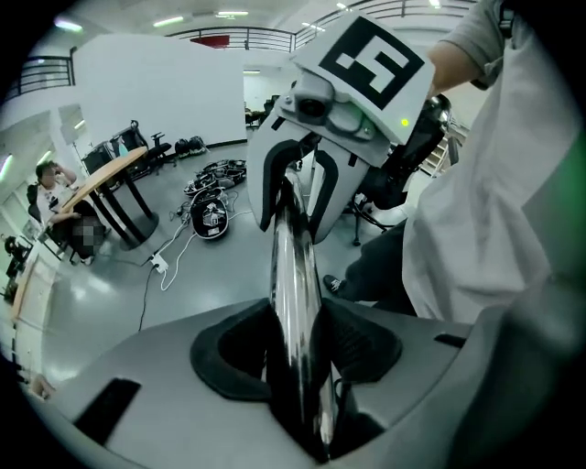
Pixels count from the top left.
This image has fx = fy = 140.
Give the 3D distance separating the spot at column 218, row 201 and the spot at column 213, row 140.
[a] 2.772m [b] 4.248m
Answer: a
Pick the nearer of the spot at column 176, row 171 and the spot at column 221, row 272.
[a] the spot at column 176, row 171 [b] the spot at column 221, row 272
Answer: b
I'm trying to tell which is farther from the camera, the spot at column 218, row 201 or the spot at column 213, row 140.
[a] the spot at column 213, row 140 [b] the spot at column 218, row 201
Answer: a
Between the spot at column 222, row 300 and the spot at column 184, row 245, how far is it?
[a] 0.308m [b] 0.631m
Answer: b
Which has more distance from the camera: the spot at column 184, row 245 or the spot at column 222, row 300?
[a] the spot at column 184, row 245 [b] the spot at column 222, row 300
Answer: a
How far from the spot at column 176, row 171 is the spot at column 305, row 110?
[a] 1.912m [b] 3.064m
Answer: b
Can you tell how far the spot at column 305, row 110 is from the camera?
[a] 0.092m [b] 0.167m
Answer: a
